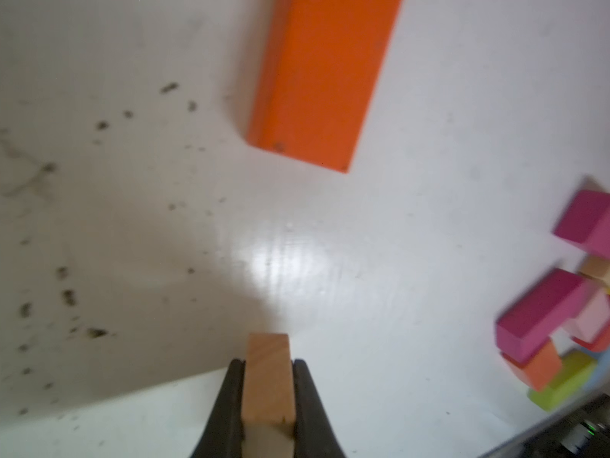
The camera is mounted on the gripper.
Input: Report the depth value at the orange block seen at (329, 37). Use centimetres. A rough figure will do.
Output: 6 cm.
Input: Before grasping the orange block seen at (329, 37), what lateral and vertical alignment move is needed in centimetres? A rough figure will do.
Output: Right by 1 cm, then up by 10 cm.
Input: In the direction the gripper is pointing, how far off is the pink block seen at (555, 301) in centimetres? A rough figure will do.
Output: 6 cm.
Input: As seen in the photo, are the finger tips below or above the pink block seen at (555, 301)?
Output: Below.
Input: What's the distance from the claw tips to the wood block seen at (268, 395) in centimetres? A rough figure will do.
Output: 3 cm.
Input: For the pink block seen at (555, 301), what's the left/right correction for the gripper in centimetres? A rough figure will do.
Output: Right by 18 cm.
